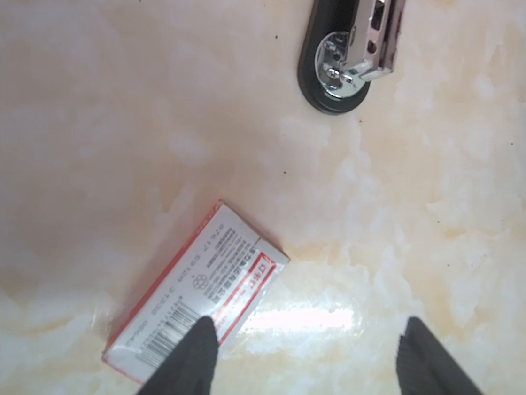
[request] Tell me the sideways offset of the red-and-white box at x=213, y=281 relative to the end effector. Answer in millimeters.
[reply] The lateral move that lines the hand up with the red-and-white box is 38 mm to the left.
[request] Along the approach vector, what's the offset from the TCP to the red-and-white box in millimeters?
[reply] Along where the gripper points, the separation between its tips and the red-and-white box is 34 mm.
